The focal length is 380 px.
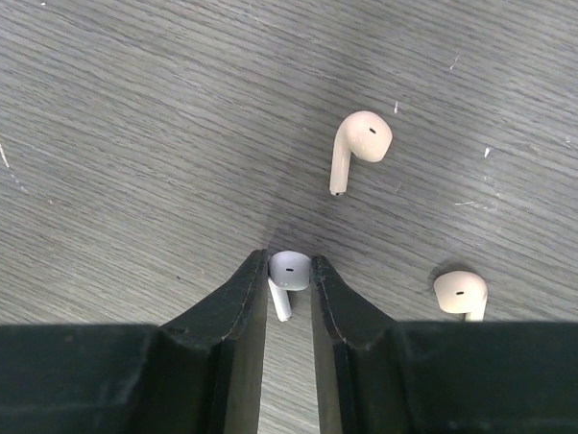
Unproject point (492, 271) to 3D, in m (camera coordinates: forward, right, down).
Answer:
(0.137, 0.076, 0.020)

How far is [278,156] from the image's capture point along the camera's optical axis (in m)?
0.142

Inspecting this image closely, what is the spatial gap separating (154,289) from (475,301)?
133 millimetres

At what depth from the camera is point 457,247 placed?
0.138 meters

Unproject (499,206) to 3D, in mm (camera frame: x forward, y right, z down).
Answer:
(131, 74, -4)

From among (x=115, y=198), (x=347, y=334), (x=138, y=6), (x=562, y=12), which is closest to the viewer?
(x=347, y=334)

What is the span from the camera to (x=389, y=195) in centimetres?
13.7

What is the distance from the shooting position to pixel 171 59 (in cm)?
14.0

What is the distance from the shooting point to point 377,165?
135mm

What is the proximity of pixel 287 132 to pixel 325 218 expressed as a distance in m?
0.035

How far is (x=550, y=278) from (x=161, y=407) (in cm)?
14.5

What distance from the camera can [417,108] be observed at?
0.127 metres

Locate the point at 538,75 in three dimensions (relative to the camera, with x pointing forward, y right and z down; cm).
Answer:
(11.7, 7.9, -4.5)

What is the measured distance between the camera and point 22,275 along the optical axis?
183mm

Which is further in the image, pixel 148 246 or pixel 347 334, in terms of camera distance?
pixel 148 246

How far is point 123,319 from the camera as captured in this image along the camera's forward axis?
0.587ft

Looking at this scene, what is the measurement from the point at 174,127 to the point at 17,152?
0.076 meters

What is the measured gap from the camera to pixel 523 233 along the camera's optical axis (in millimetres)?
132

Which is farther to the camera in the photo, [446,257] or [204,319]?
[446,257]

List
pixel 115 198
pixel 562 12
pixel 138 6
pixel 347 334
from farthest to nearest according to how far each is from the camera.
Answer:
pixel 115 198
pixel 138 6
pixel 562 12
pixel 347 334

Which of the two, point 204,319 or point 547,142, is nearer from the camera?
point 204,319

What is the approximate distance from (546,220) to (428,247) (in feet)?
0.133
